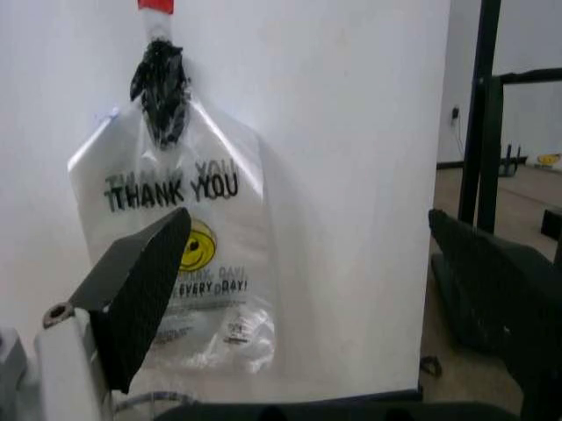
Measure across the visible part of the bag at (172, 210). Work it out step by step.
Physical span ≈ 32.2 cm
Endpoints: (82, 223), (263, 198)
Apparent span = √((263 - 82)² + (223 - 198)²) = 183 px
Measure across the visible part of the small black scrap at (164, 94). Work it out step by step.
Physical span ≈ 9.2 cm
Endpoints: (130, 94), (189, 94)
Apparent span = 189 - 130 = 59 px
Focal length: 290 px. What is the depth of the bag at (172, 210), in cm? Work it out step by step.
Distance from the camera = focal length × physical span / apparent span = 290 × 32.2 / 183 = 51.0 cm
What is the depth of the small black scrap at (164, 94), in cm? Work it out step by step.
Distance from the camera = focal length × physical span / apparent span = 290 × 9.2 / 59 = 45.2 cm
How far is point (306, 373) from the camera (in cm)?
63.6
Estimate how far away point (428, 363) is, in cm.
79.4
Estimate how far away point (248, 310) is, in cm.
50.9
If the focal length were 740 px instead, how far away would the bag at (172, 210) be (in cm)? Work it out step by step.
Distance from the camera = focal length × physical span / apparent span = 740 × 32.2 / 183 = 130.2 cm
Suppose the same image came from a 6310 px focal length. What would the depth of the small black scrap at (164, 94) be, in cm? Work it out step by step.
Distance from the camera = focal length × physical span / apparent span = 6310 × 9.2 / 59 = 983.9 cm
